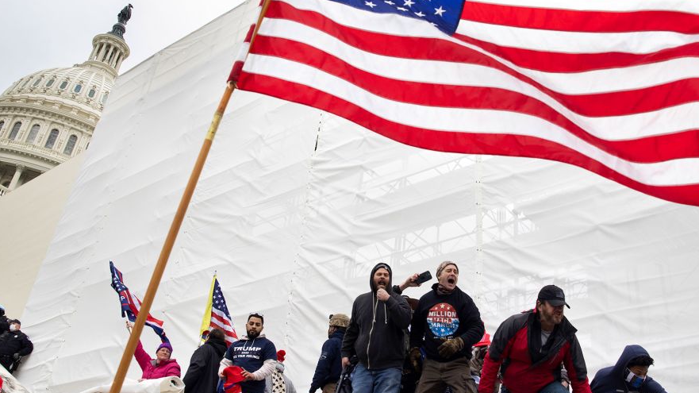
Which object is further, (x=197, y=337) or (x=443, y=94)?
(x=197, y=337)

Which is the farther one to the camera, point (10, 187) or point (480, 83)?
point (10, 187)

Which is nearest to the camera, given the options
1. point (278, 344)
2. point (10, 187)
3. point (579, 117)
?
point (579, 117)

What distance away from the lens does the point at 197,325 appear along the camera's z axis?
8.91 m

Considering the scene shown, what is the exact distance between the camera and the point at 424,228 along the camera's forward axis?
7.36m

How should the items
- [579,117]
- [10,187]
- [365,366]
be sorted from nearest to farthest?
[579,117] < [365,366] < [10,187]

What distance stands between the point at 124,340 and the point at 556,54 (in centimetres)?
772

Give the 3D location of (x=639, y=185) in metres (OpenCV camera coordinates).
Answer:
(1.56, -0.06, 3.82)

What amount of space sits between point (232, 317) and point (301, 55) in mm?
5108

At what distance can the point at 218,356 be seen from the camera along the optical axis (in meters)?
6.30

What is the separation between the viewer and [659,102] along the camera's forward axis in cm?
395

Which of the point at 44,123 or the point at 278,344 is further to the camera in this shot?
the point at 44,123

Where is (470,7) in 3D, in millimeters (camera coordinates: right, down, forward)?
(715, -1119, 4242)

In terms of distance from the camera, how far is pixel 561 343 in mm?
4005

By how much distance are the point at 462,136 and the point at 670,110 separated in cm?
115

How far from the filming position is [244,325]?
8.45 metres

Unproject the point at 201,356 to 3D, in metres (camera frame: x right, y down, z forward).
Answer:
(-1.22, 1.32, 6.15)

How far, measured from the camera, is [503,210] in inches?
271

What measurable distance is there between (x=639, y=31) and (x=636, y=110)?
0.49 m

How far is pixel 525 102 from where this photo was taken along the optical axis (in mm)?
4125

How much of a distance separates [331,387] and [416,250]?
206cm

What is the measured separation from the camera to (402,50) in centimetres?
424

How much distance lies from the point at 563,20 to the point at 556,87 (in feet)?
1.35
